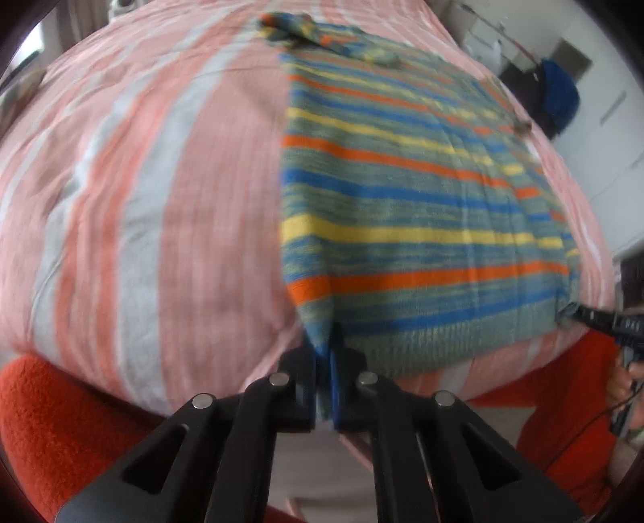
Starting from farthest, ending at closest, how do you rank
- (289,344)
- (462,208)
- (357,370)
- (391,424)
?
(462,208) → (289,344) → (357,370) → (391,424)

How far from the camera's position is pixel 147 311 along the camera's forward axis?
0.10 m

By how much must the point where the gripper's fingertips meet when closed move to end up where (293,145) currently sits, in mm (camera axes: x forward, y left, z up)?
(2, 15, 106)

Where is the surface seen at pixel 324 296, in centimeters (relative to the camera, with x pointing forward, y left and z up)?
(10.9, -0.2, -1.3)

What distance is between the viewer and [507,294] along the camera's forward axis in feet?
0.46

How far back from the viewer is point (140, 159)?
0.378 feet

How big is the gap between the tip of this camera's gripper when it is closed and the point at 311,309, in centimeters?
3.0

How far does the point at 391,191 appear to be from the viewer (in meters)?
0.14

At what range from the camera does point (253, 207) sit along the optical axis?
4.75 inches

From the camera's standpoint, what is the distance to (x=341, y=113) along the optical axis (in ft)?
0.51

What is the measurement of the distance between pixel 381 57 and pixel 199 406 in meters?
0.38

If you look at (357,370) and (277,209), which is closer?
(357,370)

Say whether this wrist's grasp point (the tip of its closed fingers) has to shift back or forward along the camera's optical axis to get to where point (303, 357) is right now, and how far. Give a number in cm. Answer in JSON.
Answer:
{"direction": "back", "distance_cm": 3.9}

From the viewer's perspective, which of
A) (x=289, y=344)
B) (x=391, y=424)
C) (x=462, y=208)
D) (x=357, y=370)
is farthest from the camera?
(x=462, y=208)

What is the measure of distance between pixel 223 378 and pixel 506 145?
0.37 m

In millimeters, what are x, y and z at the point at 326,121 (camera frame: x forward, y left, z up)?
(147, -4, 98)

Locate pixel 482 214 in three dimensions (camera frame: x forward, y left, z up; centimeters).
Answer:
(15.2, -12.1, 3.9)

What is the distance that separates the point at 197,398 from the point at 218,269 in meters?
0.06

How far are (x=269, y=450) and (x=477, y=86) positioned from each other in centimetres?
54.1

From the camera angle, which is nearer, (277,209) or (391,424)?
(391,424)

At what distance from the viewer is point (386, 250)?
128mm

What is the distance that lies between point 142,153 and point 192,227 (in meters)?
0.07

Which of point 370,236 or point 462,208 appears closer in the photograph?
point 370,236

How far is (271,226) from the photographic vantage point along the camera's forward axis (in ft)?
0.39

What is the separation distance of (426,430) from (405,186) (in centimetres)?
13.2

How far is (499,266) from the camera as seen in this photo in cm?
14.3

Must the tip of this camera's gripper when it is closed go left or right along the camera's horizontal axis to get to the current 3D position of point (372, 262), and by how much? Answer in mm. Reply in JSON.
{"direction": "right", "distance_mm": 27}
